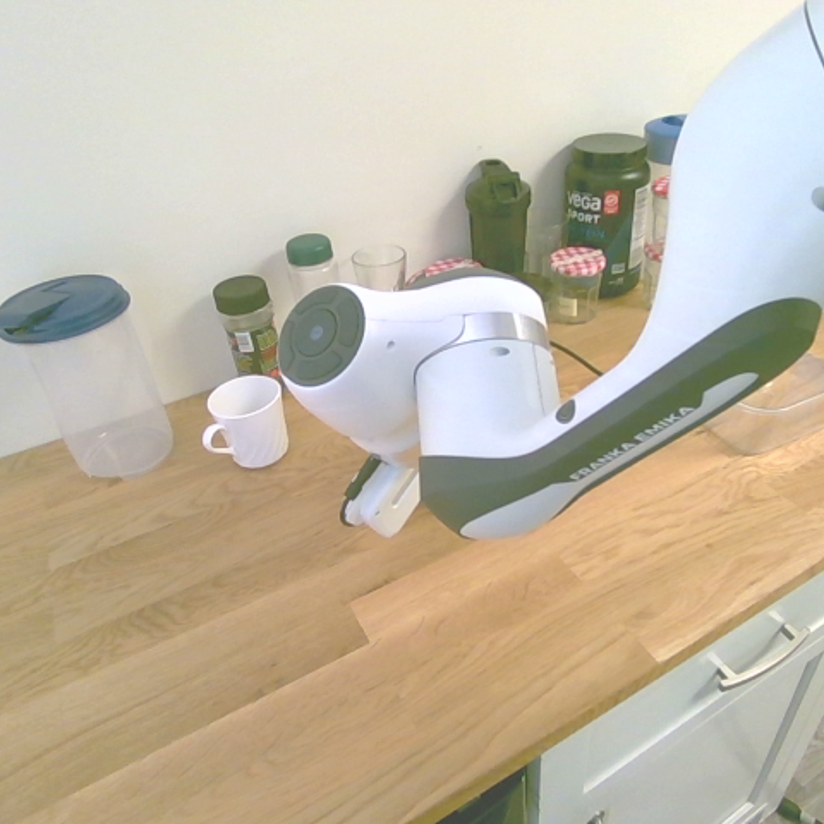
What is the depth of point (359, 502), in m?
0.569
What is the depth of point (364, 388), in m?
0.422
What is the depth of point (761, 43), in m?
0.276
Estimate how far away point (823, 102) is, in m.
0.251
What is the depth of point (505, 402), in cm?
40.7
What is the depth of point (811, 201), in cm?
26.6
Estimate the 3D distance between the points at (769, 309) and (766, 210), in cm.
4.1
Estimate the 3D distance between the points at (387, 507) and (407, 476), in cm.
3.2
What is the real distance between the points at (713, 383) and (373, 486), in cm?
32.9
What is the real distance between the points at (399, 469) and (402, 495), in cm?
3.7
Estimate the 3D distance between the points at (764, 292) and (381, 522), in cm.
38.9
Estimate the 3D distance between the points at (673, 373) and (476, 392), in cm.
13.3
